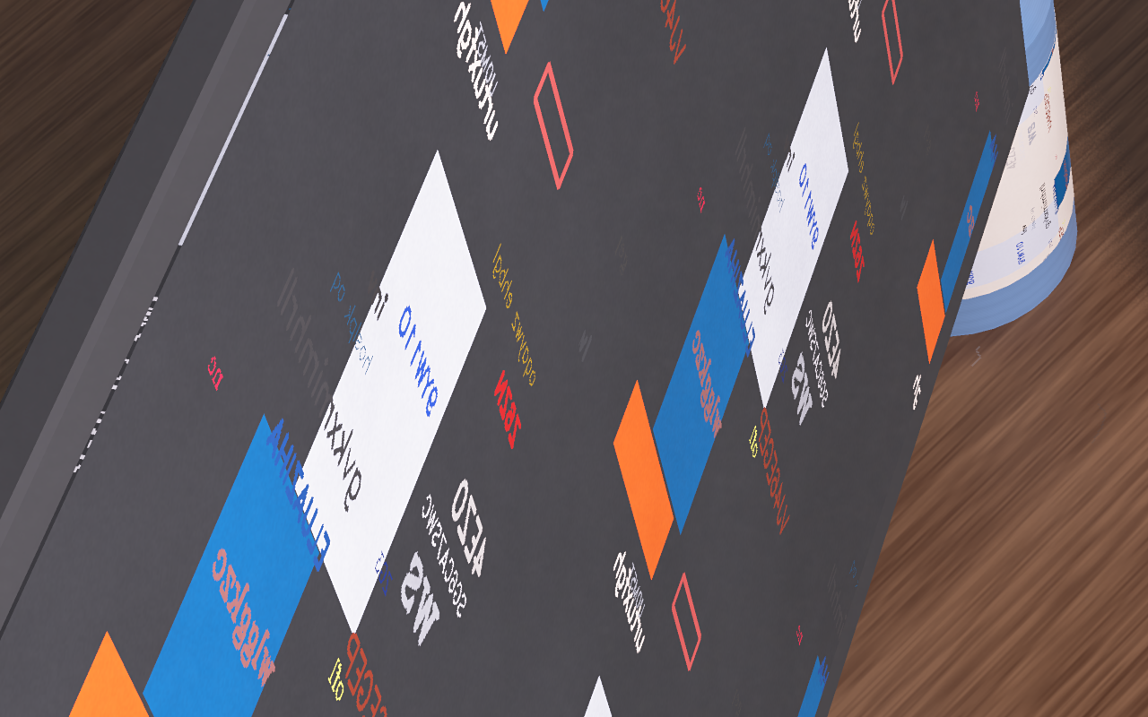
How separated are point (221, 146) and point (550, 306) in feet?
0.433

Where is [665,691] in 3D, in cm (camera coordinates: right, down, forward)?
(1.6, 5.9, 69.3)

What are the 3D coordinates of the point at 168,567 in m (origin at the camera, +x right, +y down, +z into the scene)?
(-0.050, 0.026, 0.478)

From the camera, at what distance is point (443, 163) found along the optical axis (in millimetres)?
546

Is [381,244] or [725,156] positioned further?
[725,156]

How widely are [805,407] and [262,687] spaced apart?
0.844 feet

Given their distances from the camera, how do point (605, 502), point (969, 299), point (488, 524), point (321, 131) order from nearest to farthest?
1. point (321, 131)
2. point (488, 524)
3. point (605, 502)
4. point (969, 299)

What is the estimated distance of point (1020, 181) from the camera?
3.129 feet

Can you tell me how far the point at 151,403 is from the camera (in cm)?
46.6

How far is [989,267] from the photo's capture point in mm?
973

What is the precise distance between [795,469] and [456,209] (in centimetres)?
21.3

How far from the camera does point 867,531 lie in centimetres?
81.7

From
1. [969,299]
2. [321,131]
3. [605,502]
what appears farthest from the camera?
[969,299]

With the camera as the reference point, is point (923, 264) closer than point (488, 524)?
No

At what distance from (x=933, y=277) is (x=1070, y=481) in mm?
141

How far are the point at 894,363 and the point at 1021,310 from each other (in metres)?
0.182

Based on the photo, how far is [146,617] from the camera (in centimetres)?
47.4

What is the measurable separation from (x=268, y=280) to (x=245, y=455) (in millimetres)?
22

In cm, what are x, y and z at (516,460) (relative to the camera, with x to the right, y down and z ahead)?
(-0.9, 1.5, 59.5)

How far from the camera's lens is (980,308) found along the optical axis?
38.79 inches

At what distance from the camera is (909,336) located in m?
0.825

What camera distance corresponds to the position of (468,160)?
1.822ft

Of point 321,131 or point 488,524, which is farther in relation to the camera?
point 488,524
